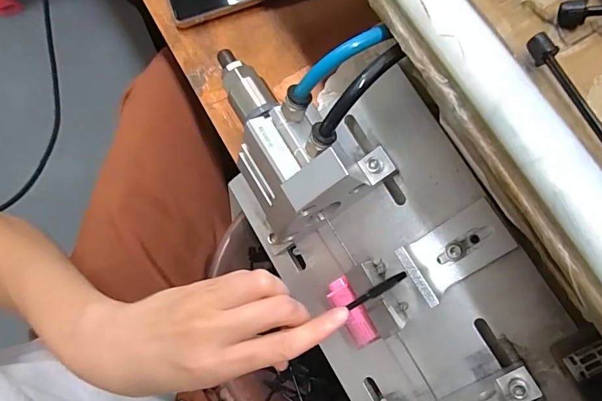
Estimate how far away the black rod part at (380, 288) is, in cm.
23.5
